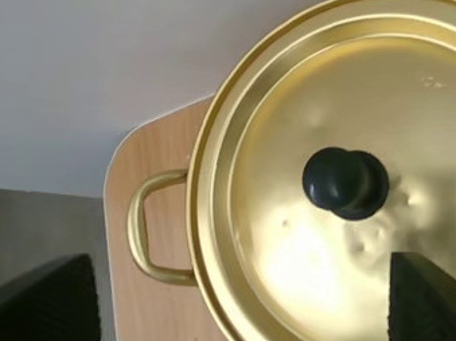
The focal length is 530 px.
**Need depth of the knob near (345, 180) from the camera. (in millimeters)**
It's roughly 190 mm from the lens.

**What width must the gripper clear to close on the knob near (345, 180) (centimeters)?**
Roughly 3.3 cm.

